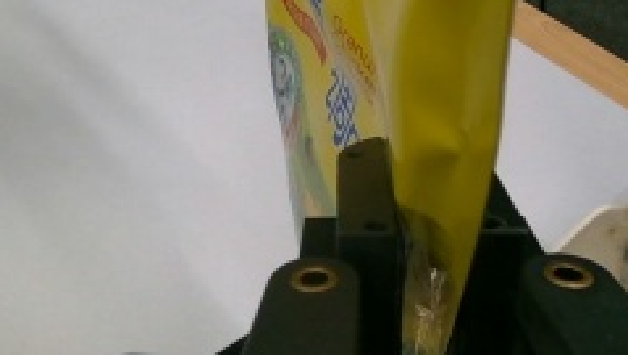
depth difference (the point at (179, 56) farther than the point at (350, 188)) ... 37.3 cm
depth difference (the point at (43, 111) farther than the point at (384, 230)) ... 35.0 cm
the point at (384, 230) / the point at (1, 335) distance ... 32.0 cm
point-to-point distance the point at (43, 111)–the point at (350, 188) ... 39.8 cm
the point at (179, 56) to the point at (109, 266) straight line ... 18.5 cm
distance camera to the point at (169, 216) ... 37.5 cm
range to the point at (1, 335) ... 33.1 cm
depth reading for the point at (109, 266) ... 35.5 cm
